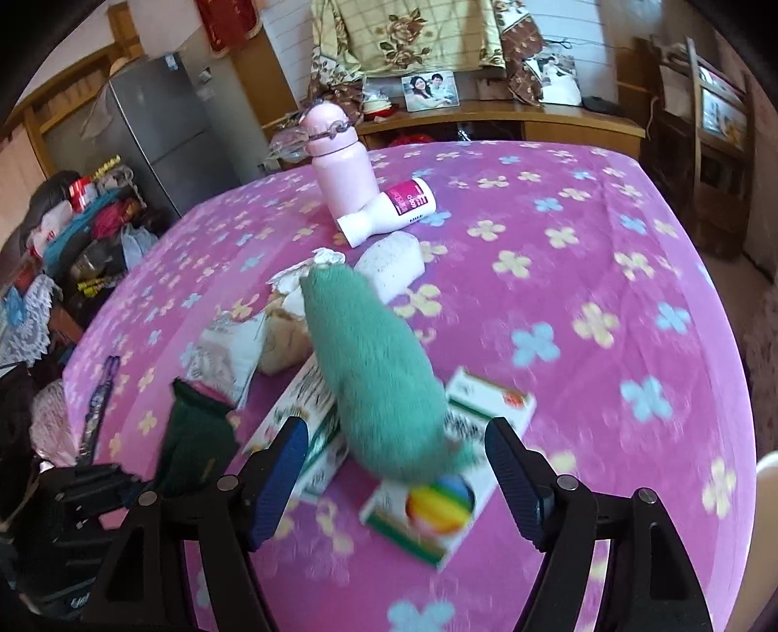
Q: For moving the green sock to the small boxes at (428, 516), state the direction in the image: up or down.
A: down
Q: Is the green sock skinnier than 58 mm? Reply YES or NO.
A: YES.
